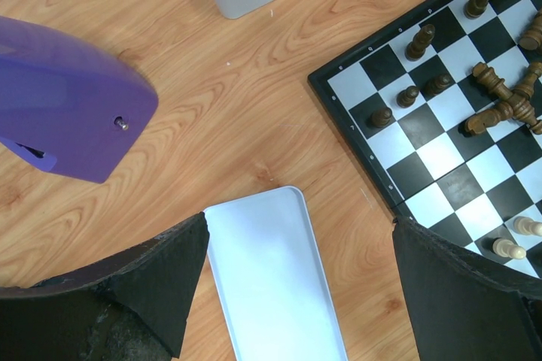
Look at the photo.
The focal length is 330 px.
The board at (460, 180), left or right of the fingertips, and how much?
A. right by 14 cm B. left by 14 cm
A.

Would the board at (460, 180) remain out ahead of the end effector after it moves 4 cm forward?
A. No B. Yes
B.

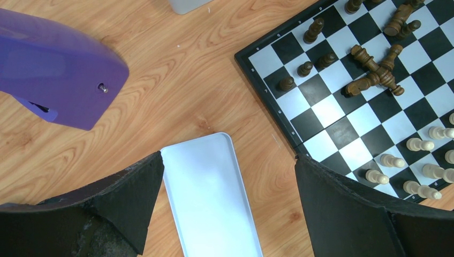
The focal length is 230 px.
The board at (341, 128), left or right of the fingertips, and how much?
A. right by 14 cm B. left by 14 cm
A.

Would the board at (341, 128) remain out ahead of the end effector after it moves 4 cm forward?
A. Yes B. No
A.

